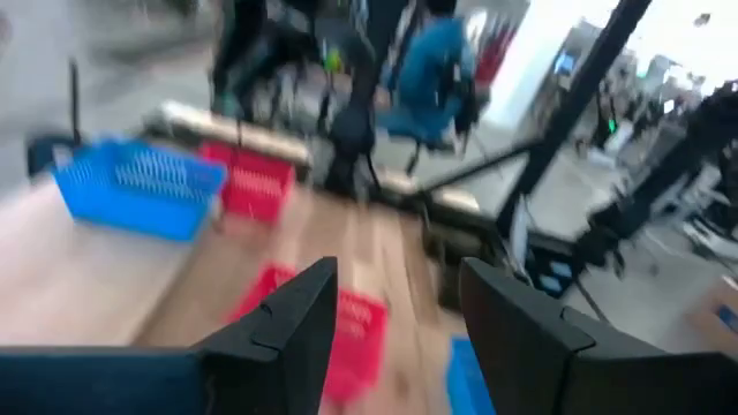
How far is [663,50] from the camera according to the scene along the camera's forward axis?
328.2 cm

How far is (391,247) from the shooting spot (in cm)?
67.0

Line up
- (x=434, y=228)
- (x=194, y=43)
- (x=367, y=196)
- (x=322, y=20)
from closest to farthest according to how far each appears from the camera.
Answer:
(x=322, y=20), (x=434, y=228), (x=367, y=196), (x=194, y=43)

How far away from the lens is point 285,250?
564 millimetres

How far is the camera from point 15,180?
143.2 centimetres

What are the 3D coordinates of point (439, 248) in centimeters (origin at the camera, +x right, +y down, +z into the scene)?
(12.2, 6.7, 67.0)

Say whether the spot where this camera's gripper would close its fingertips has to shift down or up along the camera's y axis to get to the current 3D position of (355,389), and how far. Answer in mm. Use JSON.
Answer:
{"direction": "down", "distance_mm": 159}

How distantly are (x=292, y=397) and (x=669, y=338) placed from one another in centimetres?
273.5

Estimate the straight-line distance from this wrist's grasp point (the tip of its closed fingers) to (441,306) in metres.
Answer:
0.493

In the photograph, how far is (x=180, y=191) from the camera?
1.657ft

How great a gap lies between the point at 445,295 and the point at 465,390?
0.210 m

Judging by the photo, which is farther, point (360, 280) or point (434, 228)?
point (434, 228)

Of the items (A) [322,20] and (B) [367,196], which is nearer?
(A) [322,20]

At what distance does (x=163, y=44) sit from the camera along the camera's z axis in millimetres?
3340

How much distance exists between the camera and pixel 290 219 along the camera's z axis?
636 mm

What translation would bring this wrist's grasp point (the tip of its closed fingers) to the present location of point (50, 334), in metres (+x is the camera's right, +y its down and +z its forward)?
(-0.278, 0.084, 0.198)

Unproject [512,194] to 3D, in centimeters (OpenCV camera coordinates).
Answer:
(29.9, -3.6, 79.4)

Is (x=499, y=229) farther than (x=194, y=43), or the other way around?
(x=194, y=43)

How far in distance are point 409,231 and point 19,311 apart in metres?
0.571

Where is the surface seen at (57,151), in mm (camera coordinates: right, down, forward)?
(-445, -84, 522)

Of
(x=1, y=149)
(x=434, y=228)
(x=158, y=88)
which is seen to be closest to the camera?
(x=434, y=228)

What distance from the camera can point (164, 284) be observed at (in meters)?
0.388

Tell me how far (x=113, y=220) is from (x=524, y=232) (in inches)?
27.01

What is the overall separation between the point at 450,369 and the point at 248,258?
303 millimetres

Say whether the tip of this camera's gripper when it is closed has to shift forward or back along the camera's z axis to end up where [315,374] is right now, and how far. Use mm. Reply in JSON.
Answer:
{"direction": "back", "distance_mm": 31}

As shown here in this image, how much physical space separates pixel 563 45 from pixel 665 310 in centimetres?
228.1

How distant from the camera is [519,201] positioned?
0.785 m
